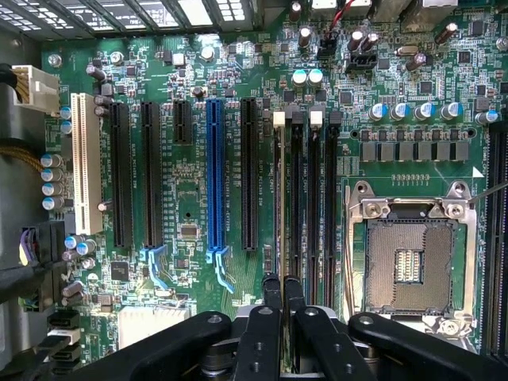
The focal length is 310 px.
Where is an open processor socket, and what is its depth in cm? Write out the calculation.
Position in the image: (413, 266)
Endpoints: (344, 264), (475, 264)
Apparent size = 475 - 344 = 131 px
Real size ≈ 7.6 cm
Depth = focal length × real size / apparent size = 310 × 7.6 / 131 = 18.0 cm
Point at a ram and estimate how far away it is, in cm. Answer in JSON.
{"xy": [279, 206], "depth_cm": 18.9}
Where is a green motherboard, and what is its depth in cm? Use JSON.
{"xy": [191, 191], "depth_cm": 19.7}
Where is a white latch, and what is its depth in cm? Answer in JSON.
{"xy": [278, 119], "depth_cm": 17.1}
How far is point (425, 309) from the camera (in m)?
0.19
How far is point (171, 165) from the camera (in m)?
0.20
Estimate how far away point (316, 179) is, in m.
0.19
